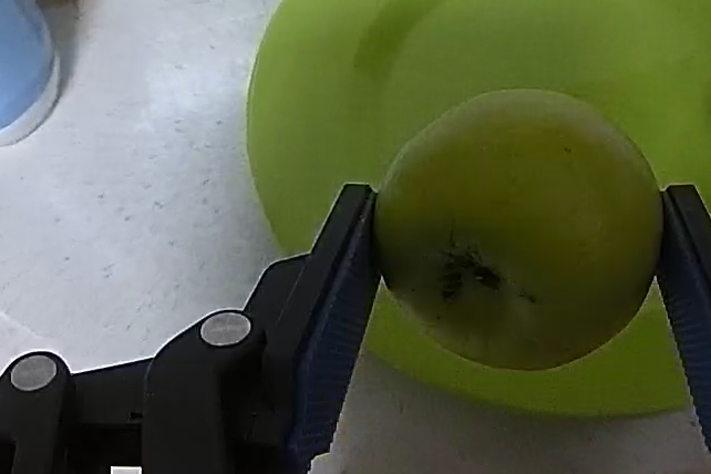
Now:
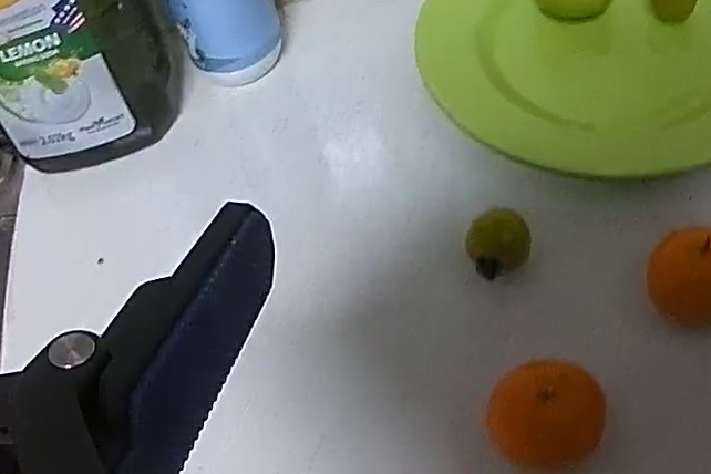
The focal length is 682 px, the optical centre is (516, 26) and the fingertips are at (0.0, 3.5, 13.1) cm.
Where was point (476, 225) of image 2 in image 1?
out of view
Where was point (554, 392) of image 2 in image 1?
out of view
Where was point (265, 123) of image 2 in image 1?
[40, 209]
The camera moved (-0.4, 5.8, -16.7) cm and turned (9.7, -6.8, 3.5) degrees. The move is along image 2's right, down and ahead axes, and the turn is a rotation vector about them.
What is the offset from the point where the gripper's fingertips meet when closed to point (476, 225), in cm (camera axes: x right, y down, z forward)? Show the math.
Same point in image 1: out of view, so can't triangulate
Estimated depth ≈ 27.7 cm
Right of the camera ≈ -1.7 cm
Down from the camera ≈ 8.3 cm
From the fingertips = (right, down, depth) - fingertips = (-1.7, 8.3, 27.7) - (0.0, 3.5, 13.1) = (-1.7, 4.8, 14.6) cm
Would the fingertips close on that exact spot? no
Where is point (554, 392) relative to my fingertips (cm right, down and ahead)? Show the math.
Same point in image 1: out of view, so can't triangulate
Estimated depth ≈ 20.6 cm
Right of the camera ≈ 1.3 cm
Down from the camera ≈ 12.3 cm
From the fingertips = (right, down, depth) - fingertips = (1.3, 12.3, 20.6) - (0.0, 3.5, 13.1) = (1.3, 8.8, 7.5) cm
Would the fingertips close on that exact spot? no
